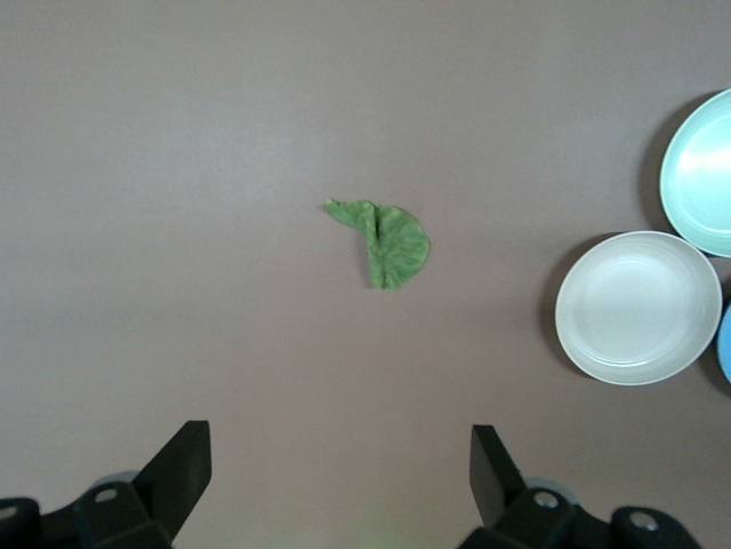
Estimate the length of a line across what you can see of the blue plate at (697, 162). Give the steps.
Physical span ≈ 15.5 cm
Edges: (695, 111), (695, 245)
Span in pixels = 245 - 111 = 134 px
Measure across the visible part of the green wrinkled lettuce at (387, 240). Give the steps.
Physical span ≈ 11.8 cm
Edges: (361, 200), (411, 277)
Span in pixels = √((411 - 361)² + (277 - 200)²) = 92 px
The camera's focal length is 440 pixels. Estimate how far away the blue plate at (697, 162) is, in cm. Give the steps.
Depth = focal length · physical span / span in pixels = 440 · 15.5 / 134 = 50.9 cm
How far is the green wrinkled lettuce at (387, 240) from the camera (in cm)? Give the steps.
Depth = focal length · physical span / span in pixels = 440 · 11.8 / 92 = 56.4 cm
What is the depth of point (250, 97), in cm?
55.9
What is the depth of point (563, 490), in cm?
62.8
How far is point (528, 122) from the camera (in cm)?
53.9
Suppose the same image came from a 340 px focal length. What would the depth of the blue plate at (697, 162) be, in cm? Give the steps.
Depth = focal length · physical span / span in pixels = 340 · 15.5 / 134 = 39.3 cm
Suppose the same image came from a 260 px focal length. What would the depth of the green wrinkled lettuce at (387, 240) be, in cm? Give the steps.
Depth = focal length · physical span / span in pixels = 260 · 11.8 / 92 = 33.3 cm
